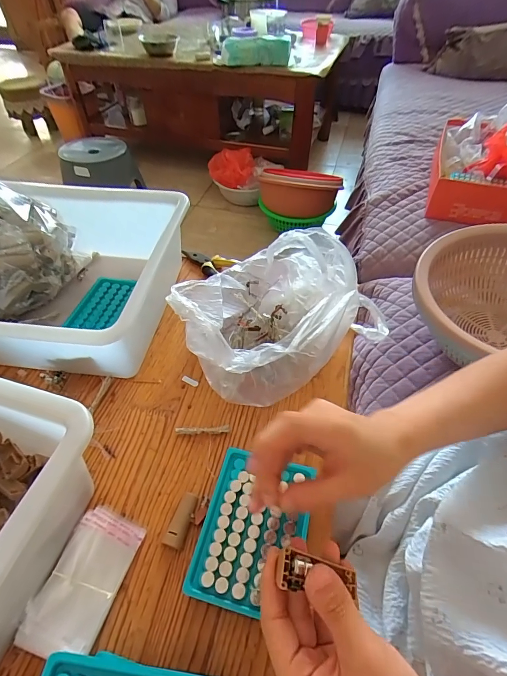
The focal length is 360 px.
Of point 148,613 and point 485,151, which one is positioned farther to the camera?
point 485,151

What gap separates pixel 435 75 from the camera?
1.411 metres

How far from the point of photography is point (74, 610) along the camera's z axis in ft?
0.991

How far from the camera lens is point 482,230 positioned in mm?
570

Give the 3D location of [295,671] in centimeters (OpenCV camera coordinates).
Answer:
(2.2, 17.4, 18.7)

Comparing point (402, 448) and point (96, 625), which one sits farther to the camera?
point (96, 625)

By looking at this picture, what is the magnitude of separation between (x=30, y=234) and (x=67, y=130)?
1.782m

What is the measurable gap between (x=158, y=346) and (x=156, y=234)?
7.30 inches

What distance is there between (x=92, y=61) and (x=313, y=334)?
1.871 metres

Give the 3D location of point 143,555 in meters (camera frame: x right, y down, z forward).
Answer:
(-0.103, 0.203, 0.335)

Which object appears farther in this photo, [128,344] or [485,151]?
[485,151]

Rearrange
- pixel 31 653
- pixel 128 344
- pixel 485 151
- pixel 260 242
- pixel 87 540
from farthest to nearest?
pixel 260 242 > pixel 485 151 > pixel 128 344 > pixel 87 540 > pixel 31 653

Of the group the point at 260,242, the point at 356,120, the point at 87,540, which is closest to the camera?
the point at 87,540

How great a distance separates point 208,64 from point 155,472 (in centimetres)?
166.2

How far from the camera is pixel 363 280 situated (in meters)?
0.812

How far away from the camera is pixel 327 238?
1.480 ft

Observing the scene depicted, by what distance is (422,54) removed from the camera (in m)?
1.481

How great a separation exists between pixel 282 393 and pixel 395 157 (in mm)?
907

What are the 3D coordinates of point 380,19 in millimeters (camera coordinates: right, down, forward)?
(688, -1725, 1940)

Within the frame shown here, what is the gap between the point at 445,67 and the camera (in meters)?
1.354

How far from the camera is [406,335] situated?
63.2 centimetres

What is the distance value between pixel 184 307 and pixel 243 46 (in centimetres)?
149.4

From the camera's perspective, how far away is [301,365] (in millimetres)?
394
